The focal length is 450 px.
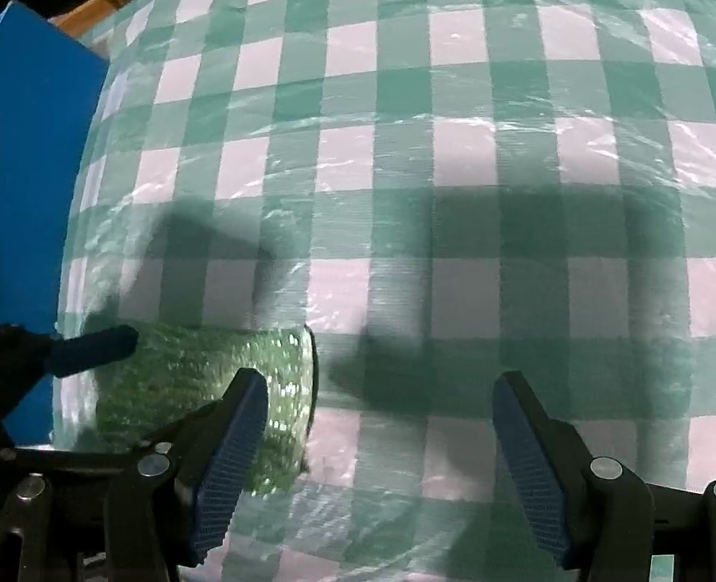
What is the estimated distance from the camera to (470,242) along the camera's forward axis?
0.19 metres

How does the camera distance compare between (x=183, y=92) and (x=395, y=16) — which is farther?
(x=183, y=92)

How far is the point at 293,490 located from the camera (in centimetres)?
19.2

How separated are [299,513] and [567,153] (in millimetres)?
208

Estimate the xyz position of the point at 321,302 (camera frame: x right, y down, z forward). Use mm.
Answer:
(-17, 6, 211)

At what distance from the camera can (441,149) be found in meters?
0.20

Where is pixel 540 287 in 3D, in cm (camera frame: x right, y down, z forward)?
(7.8, -0.1, 18.1)

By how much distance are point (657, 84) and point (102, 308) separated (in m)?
0.34

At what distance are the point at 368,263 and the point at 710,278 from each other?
6.36 inches

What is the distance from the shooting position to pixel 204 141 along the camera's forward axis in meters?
0.24

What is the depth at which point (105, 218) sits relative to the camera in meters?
0.25

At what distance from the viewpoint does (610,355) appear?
0.17m

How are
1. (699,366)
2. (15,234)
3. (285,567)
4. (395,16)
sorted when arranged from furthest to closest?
(15,234) → (395,16) → (285,567) → (699,366)

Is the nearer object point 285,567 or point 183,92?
point 285,567

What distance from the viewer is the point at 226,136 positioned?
241mm

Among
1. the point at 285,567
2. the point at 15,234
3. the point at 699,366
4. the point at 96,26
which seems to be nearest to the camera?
the point at 699,366

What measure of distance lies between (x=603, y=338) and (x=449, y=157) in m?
0.11

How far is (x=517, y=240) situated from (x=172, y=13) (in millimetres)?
289

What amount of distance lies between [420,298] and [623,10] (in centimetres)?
19.2

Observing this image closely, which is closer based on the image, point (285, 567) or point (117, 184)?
point (285, 567)

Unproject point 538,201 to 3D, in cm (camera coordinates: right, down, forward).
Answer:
(8.1, -4.0, 18.7)

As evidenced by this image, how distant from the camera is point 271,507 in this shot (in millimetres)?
192

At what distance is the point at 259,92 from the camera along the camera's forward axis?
0.24 m
